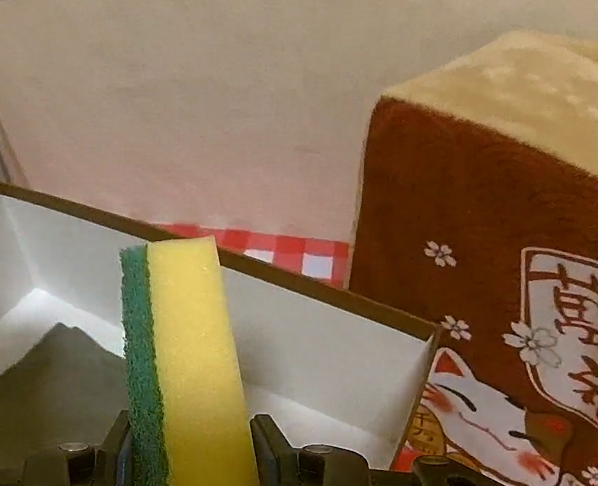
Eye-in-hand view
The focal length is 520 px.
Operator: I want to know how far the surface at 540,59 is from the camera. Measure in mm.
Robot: Around 271 mm.
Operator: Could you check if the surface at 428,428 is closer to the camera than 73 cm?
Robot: Yes.
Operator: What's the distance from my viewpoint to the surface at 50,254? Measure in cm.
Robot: I'd say 38.7 cm.
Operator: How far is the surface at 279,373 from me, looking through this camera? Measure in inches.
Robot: It's 13.6 in away.
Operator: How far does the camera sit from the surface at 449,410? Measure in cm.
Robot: The camera is 29.0 cm from the surface at 449,410.
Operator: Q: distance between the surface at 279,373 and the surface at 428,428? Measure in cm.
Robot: Estimated: 10.7 cm.
